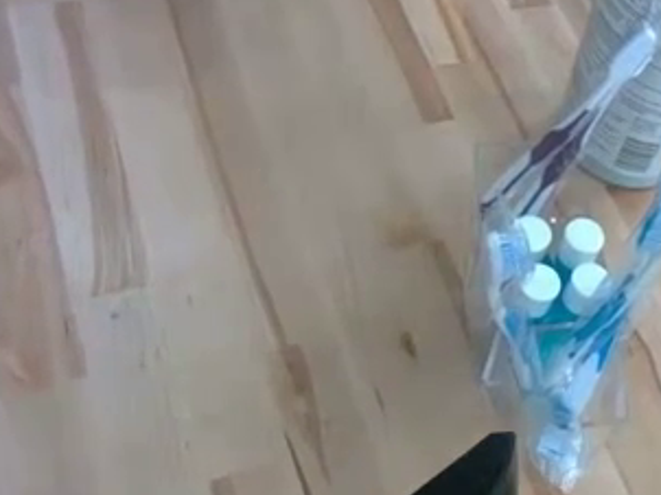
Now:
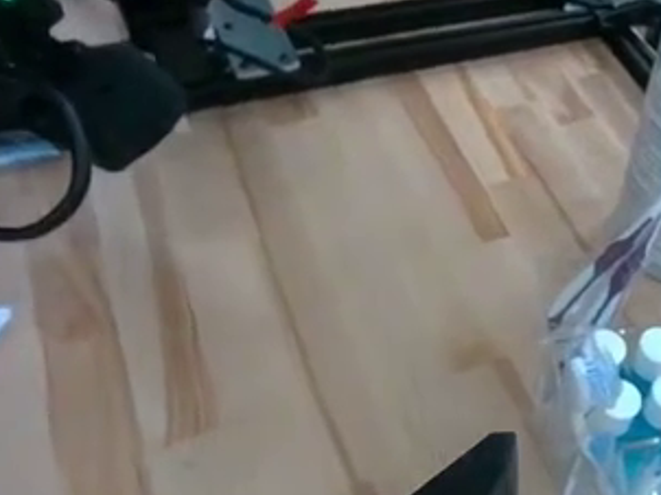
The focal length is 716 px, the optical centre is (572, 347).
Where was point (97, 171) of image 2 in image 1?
[16, 4]
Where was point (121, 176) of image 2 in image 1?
[42, 10]
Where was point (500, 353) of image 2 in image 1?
[434, 234]
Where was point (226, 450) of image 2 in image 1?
[155, 304]
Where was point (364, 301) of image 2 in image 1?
[301, 170]
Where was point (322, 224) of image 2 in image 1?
[261, 87]
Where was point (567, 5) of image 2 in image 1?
out of view
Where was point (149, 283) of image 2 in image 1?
[77, 131]
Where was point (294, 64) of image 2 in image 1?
out of view
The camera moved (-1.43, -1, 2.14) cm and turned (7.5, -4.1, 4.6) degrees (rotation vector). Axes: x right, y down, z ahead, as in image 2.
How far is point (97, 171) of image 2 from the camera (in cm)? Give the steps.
Match in image 1: (16, 4)
Lens distortion: too large to triangulate
Depth by eye ≈ 50.6 cm
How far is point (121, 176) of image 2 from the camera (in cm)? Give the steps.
Match in image 1: (42, 10)
Lens distortion: too large to triangulate
Depth by eye ≈ 50.8 cm
